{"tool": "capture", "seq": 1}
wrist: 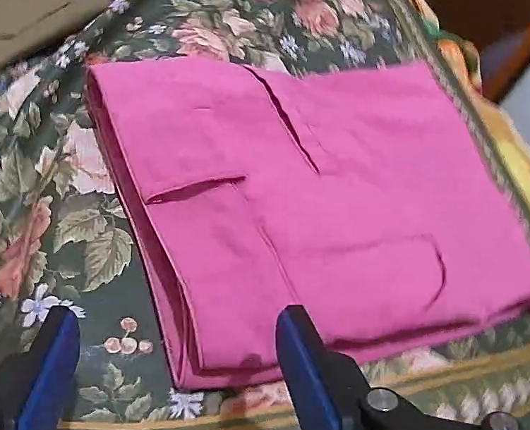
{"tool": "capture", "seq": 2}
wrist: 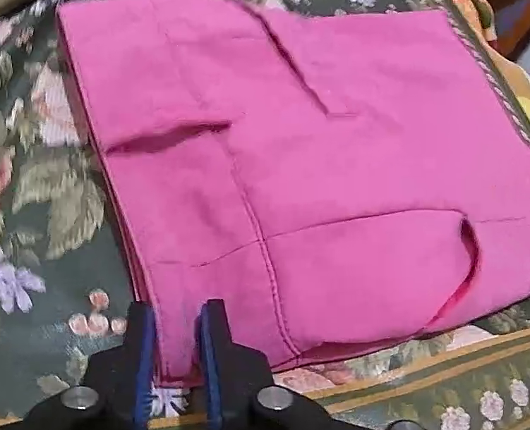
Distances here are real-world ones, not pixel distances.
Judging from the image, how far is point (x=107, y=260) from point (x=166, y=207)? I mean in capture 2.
1.2 inches
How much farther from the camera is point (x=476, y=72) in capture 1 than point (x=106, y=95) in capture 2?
17.1 inches
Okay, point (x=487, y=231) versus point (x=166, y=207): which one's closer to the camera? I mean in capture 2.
Point (x=166, y=207)
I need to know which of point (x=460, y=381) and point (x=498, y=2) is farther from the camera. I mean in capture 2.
Point (x=498, y=2)
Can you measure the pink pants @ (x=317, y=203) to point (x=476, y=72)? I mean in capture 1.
20.5 inches
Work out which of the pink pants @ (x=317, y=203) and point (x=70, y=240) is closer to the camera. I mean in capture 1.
Point (x=70, y=240)
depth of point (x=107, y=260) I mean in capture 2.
5.7 inches
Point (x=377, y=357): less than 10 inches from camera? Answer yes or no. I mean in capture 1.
Yes
